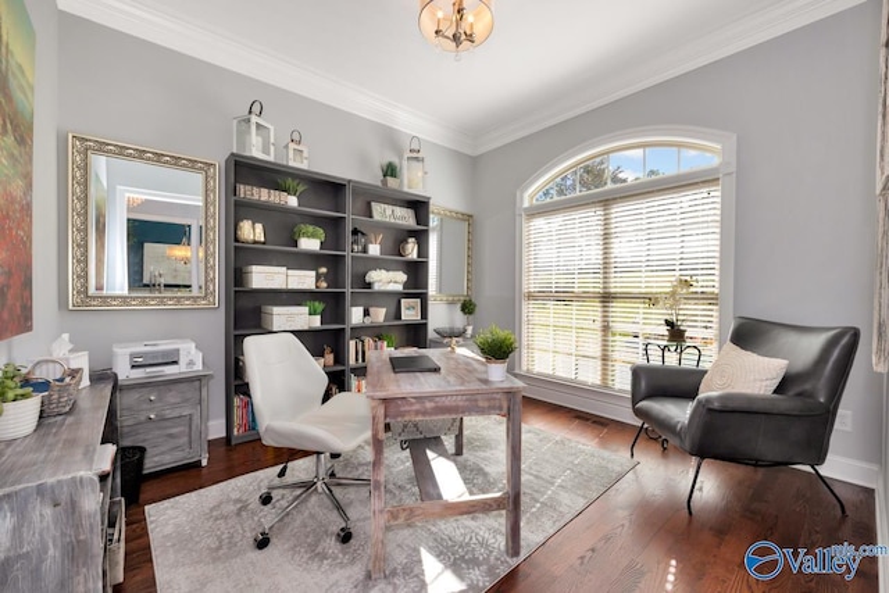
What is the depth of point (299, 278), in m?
3.155
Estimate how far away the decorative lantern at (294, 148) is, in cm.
311.3
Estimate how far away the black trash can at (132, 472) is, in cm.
200.6
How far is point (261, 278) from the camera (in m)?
2.934
